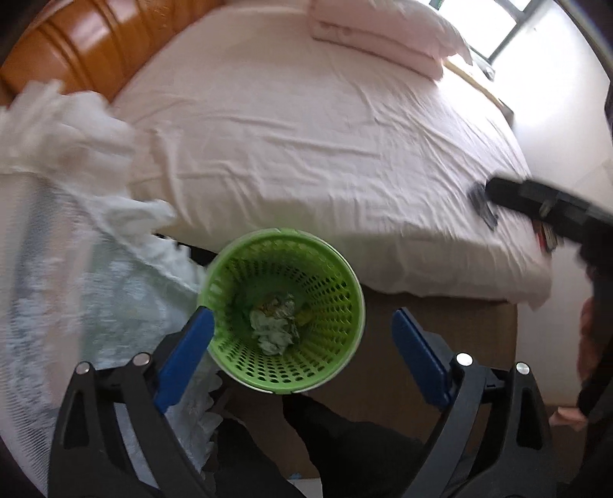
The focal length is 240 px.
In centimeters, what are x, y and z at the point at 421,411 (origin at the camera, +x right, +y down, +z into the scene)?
(56.7, 77.8, 82.5)

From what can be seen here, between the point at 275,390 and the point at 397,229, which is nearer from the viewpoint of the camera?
the point at 275,390

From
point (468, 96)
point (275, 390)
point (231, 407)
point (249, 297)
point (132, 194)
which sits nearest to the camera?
point (275, 390)

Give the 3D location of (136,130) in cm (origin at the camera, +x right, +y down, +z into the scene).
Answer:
(-41.3, -29.6, 42.5)

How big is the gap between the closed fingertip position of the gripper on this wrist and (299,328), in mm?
471

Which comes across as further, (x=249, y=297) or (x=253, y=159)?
(x=249, y=297)

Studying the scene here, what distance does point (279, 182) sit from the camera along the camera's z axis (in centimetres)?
44.8

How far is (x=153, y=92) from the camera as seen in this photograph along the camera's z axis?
1.533 ft

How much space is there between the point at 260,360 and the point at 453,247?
0.525m

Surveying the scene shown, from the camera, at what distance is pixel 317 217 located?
442 millimetres

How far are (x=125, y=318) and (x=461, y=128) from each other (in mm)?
1124

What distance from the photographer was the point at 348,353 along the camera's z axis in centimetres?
35.5

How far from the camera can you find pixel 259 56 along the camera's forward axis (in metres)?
0.587

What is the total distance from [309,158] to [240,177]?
0.156 metres

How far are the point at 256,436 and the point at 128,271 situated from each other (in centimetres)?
90.5

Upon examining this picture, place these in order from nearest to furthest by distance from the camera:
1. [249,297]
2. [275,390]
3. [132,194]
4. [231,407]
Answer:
[275,390] < [132,194] < [249,297] < [231,407]

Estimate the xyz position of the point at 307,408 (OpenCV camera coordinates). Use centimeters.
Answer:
(1.5, 48.8, 60.4)

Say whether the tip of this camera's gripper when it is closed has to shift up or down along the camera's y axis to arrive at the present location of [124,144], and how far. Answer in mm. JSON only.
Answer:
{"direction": "up", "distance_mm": 119}

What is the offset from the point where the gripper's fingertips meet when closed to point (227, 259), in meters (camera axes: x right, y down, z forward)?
(-0.122, -0.017, 0.242)

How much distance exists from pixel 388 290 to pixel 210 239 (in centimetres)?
46.6

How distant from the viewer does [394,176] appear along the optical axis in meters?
0.518

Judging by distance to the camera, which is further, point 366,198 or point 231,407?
point 231,407

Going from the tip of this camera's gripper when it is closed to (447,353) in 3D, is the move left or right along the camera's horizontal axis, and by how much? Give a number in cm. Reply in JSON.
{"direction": "right", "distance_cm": 5.8}

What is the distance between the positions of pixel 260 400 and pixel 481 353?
1180 mm

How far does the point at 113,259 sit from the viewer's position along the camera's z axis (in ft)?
0.540

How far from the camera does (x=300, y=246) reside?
0.419 metres

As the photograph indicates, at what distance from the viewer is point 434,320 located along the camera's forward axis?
947mm
